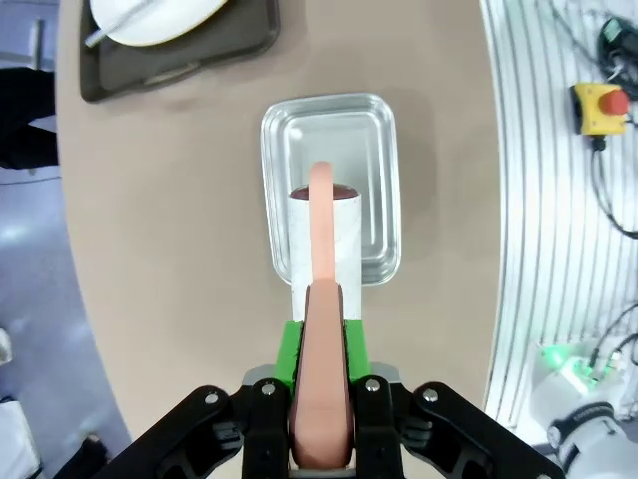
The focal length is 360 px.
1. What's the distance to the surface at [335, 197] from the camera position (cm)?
The camera is 19.0 centimeters from the surface at [335, 197].
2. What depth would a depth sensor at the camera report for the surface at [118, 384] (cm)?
Approximately 51.5 centimeters.
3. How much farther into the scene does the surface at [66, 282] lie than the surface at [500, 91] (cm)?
The gap is 102.4 centimeters.
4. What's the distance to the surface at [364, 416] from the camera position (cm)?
Its depth is about 9.0 centimeters.
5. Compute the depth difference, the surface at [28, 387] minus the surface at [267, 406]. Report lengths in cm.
The surface at [28, 387] sits 167.0 centimeters further back.
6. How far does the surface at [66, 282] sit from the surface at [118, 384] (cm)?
Straight line: 134.1 centimeters.
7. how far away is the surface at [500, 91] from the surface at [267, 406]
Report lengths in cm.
Approximately 54.4 centimeters.
